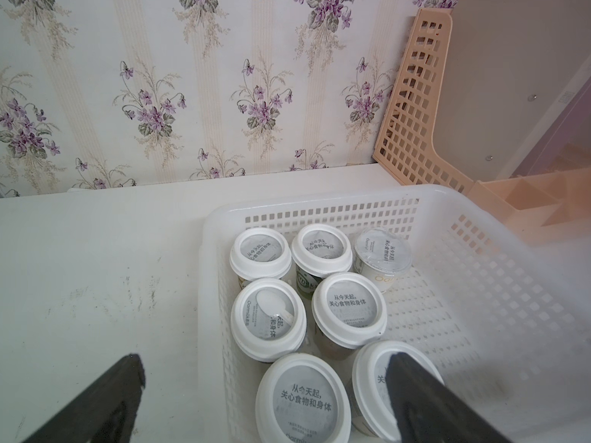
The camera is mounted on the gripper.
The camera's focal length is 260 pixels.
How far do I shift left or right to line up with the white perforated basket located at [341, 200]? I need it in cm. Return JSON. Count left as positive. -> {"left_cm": -9.9}
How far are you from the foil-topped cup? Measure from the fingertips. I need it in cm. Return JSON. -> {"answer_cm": 26.9}
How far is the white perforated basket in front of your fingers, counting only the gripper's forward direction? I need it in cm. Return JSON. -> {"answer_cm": 25.4}
